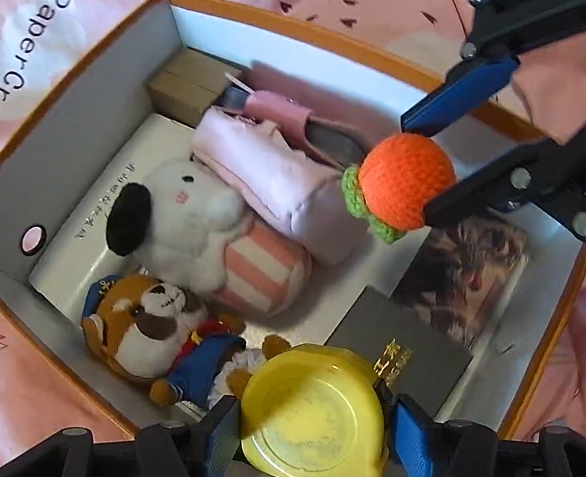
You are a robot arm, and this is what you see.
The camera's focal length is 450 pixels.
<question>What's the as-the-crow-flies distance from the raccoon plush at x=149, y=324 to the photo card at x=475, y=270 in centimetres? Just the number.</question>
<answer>19.3</answer>
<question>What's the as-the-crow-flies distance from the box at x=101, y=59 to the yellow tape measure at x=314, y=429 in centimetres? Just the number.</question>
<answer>25.2</answer>
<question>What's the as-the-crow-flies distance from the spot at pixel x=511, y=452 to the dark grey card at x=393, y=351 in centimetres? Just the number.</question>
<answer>15.2</answer>
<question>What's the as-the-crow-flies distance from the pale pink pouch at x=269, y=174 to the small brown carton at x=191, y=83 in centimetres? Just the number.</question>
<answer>11.8</answer>
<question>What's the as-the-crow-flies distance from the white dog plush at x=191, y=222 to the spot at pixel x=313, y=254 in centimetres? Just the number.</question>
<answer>7.1</answer>
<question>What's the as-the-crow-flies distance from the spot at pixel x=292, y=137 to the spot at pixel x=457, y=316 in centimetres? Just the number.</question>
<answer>14.3</answer>
